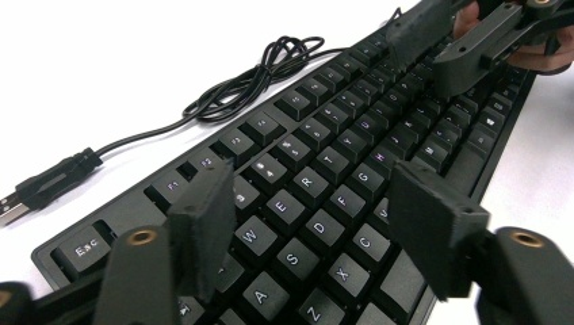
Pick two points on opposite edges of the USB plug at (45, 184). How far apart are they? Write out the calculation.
Physical size: about 1.2 cm
Endpoints: (41, 175), (53, 199)
Apparent size = sqrt((53 - 41)^2 + (199 - 175)^2) = 27 px
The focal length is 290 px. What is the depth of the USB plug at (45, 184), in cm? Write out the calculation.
Depth = focal length * physical size / apparent size = 290 * 1.2 / 27 = 12.9 cm
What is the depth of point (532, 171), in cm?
19.7
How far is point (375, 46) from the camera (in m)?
0.224
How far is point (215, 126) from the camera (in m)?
0.179
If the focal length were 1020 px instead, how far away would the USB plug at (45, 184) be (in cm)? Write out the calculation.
Depth = focal length * physical size / apparent size = 1020 * 1.2 / 27 = 45.3 cm
